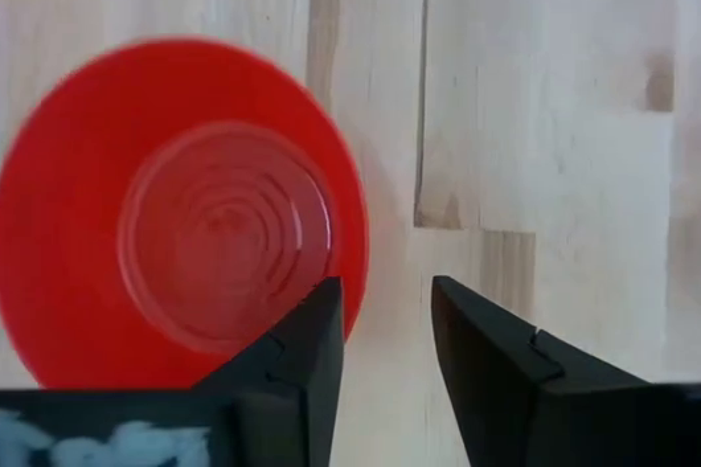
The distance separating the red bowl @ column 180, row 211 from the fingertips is 4 in.
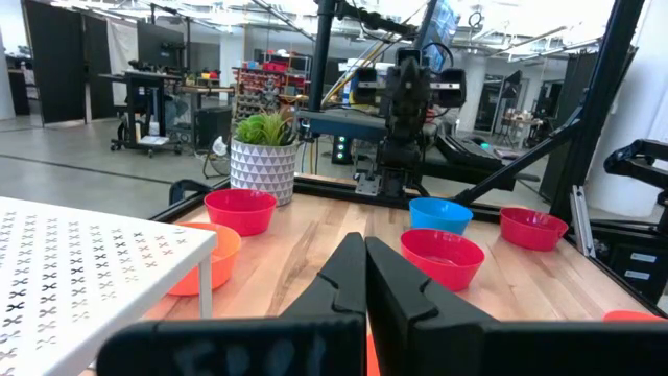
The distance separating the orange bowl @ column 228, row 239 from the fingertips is 18 in.
